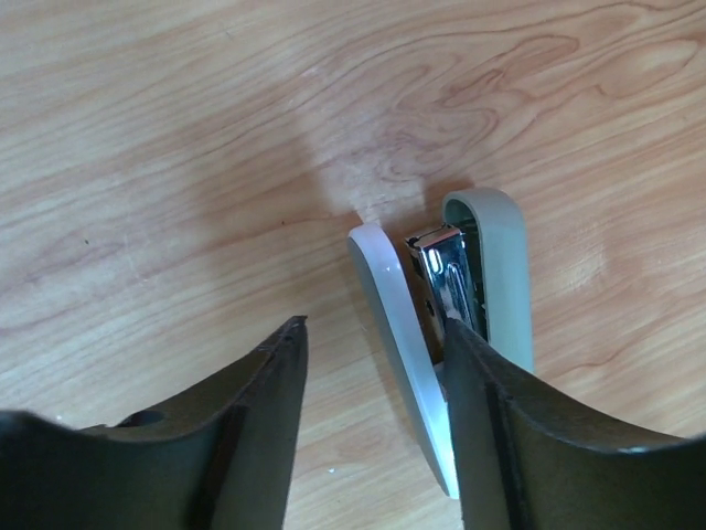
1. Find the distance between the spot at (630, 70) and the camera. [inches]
6.5 in
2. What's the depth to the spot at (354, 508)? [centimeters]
19.0 cm
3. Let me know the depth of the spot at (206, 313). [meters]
0.155 m
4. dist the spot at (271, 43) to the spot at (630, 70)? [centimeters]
12.5 cm
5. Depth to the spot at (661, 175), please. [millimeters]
179 mm
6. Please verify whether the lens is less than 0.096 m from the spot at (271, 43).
no
